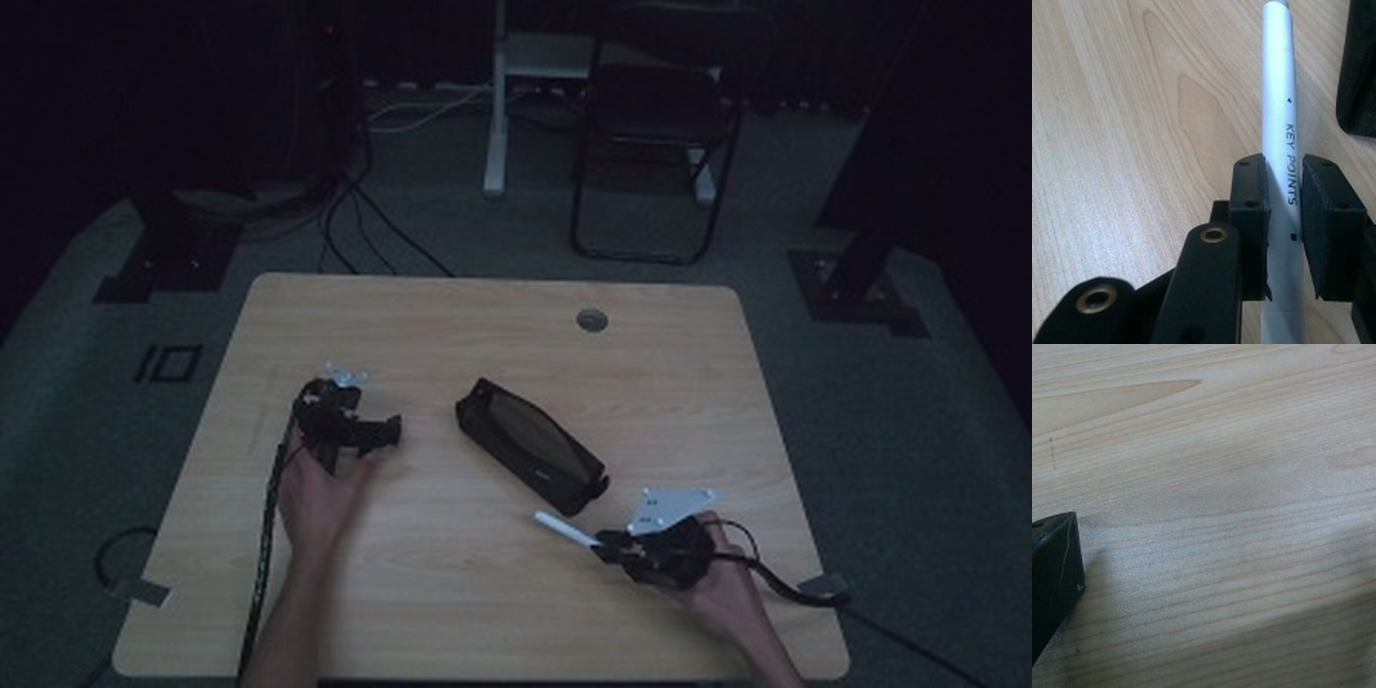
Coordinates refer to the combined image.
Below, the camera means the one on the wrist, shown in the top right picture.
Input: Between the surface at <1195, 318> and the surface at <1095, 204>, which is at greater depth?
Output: the surface at <1095, 204>
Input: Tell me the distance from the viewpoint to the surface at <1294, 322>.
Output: approx. 0.09 m
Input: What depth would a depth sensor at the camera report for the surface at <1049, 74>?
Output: approx. 0.19 m
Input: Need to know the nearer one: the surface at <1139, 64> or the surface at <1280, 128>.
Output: the surface at <1280, 128>
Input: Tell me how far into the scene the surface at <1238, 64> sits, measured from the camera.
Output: approx. 0.18 m
